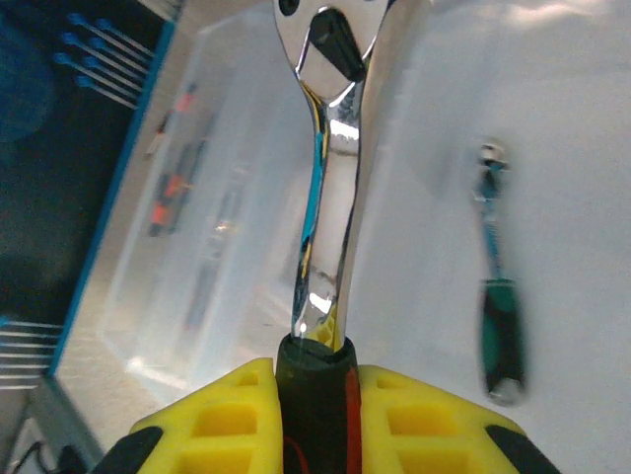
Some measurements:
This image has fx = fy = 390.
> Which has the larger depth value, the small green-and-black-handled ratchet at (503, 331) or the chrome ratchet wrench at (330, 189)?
small green-and-black-handled ratchet
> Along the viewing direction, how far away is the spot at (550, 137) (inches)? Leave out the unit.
8.9
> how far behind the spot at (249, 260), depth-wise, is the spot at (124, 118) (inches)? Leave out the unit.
13.6
